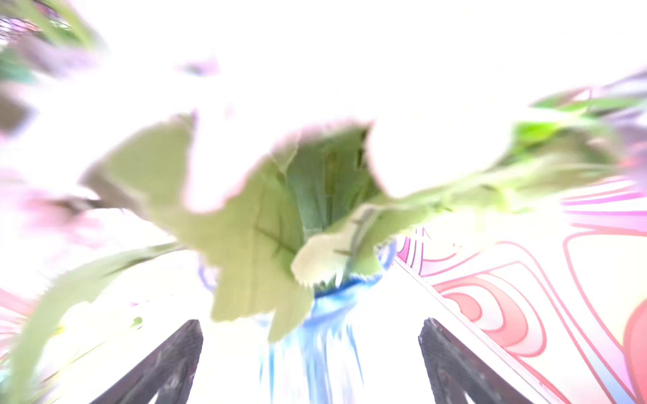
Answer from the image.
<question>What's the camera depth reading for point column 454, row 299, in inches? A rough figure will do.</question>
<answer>15 inches.</answer>
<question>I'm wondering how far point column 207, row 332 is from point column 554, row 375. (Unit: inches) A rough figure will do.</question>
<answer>17 inches.</answer>
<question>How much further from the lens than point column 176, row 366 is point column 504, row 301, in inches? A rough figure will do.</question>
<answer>9 inches.</answer>
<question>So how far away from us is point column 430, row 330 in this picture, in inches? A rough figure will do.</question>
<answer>3 inches.</answer>
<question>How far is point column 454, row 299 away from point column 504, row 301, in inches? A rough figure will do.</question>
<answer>3 inches.</answer>
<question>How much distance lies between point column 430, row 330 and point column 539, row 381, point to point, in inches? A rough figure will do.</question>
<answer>13 inches.</answer>
